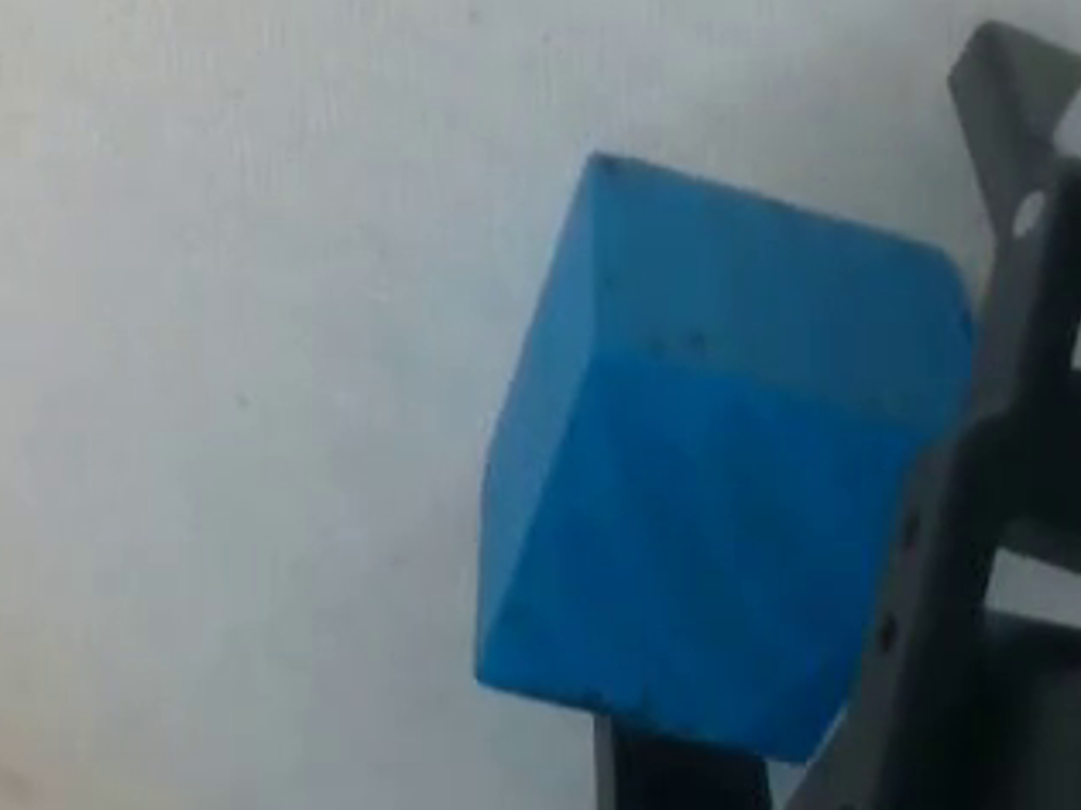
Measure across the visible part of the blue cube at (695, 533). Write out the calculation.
Real size: about 6.6 cm
Edge pixels: (641, 726), (789, 204)
Size in pixels = sqrt((789 - 641)^2 + (726 - 204)^2) = 543 px
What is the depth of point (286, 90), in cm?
25.3
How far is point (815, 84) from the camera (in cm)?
25.3
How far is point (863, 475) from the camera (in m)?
0.230
